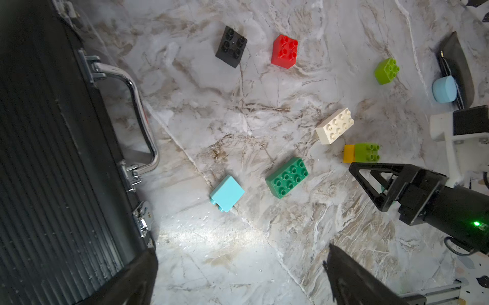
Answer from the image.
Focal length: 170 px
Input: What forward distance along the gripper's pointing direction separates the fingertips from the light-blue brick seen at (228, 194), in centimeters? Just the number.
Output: 12.9
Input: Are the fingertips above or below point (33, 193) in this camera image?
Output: below
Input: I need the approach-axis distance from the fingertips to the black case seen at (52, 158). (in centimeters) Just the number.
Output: 5.8
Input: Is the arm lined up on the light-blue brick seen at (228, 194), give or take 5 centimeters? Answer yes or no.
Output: no
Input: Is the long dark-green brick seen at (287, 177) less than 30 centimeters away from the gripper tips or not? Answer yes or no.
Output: yes
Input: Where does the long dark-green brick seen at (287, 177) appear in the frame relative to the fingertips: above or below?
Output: above
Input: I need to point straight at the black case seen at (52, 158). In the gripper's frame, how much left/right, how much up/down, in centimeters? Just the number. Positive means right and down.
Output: [-14.8, -2.8]
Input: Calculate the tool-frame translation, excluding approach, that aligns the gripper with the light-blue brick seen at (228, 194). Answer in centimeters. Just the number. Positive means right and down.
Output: [-1.9, 6.1]
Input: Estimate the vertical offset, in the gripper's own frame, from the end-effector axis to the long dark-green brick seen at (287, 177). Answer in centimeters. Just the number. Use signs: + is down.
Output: 5.4
